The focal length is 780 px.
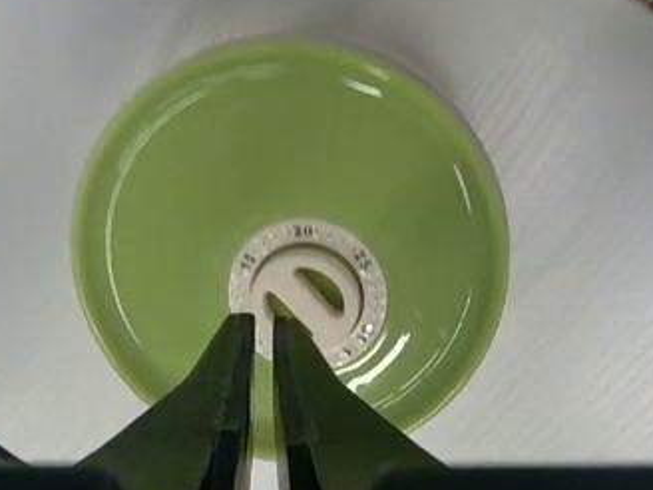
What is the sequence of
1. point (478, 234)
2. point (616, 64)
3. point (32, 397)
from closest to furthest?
1. point (478, 234)
2. point (616, 64)
3. point (32, 397)

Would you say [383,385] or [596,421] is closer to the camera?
[383,385]

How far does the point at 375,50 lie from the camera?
25.2cm

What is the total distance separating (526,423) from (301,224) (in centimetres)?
13.4

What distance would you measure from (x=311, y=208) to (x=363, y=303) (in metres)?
0.028

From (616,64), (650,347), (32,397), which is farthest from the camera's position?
(32,397)

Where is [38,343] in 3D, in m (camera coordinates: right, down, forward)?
(-0.112, 0.038, 0.297)

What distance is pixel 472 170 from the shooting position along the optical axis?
190 millimetres

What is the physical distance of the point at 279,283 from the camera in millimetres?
205

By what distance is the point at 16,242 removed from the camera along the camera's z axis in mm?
286

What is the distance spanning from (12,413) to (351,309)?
0.580 feet

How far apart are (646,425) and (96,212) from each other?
0.202 metres

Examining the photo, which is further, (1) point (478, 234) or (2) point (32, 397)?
(2) point (32, 397)

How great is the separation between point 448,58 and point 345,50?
0.072m

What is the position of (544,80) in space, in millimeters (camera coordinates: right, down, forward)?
(68, -52, 250)

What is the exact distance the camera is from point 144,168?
200 millimetres

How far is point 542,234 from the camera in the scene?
26.5 centimetres

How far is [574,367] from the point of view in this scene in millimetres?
277

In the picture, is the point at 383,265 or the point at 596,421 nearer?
the point at 383,265

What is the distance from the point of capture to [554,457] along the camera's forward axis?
0.288 meters

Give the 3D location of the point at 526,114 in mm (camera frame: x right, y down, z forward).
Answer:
(64, -42, 253)

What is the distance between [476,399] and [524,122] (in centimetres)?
10.0

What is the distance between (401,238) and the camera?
0.650 feet
